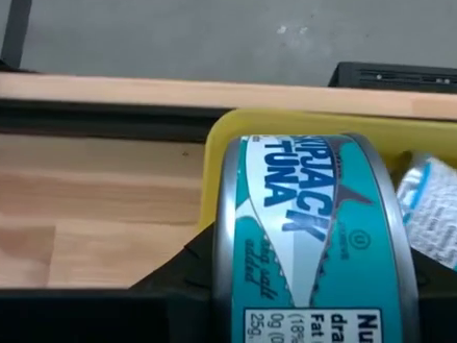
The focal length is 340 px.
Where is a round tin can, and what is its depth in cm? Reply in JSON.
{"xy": [316, 286], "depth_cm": 6.1}
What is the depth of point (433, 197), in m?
0.126
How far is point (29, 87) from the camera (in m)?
0.225
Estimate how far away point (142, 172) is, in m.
0.217
